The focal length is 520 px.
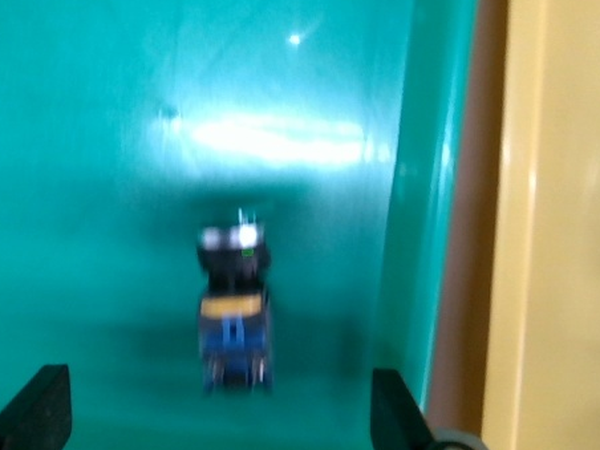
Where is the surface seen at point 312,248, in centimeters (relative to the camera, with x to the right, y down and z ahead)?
(0.5, 1.1, 24.1)

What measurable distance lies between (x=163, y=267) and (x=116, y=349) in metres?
0.05

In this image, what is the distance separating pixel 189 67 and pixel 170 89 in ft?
0.04

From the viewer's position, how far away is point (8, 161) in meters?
0.23

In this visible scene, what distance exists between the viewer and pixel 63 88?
0.747ft

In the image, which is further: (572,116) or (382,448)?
(572,116)

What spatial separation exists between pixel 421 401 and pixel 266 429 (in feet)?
0.24

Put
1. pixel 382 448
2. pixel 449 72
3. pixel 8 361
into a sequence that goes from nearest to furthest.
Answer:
pixel 382 448 < pixel 449 72 < pixel 8 361

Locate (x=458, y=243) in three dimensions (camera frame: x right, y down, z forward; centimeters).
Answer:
(7.1, 0.8, 23.9)

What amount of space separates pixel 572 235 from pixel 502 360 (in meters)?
0.07

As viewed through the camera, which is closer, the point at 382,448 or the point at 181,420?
the point at 382,448

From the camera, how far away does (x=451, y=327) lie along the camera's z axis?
244 millimetres

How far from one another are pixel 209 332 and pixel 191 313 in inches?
1.36

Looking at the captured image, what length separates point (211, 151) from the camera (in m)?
0.23

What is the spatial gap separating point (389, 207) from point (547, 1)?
117 millimetres

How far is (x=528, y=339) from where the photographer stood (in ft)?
0.82

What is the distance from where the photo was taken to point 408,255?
233 millimetres

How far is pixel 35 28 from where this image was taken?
0.736 feet

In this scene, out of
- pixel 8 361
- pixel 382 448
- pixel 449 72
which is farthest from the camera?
pixel 8 361

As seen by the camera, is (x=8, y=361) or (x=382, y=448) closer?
(x=382, y=448)

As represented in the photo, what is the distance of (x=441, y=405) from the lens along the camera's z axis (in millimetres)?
249

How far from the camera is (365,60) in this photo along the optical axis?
23.4 cm

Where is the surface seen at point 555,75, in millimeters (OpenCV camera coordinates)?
(116, -69, 238)
